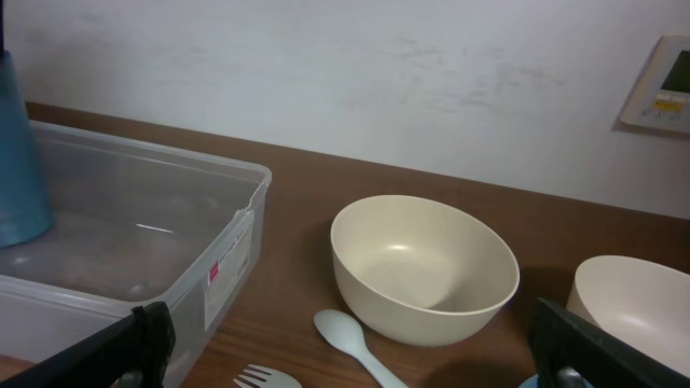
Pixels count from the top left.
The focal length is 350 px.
**Whether the cream bowl located at column 427, row 273 is to the gripper's right. (yes/no)**
Yes.

**How far am I from the blue cup located at column 25, row 205, measured at the fingertips?**
0.385 metres.

**Can you tell me the distance from the gripper's fingers to the container located at column 152, row 240?**
0.339 metres.

**How much left-right adjustment before the fingers are lined up with the spoon located at column 339, row 328?**
0.003 metres left.

**The spoon located at column 339, row 328: does the gripper go up or down in its camera picture to point straight at it?**
Down.

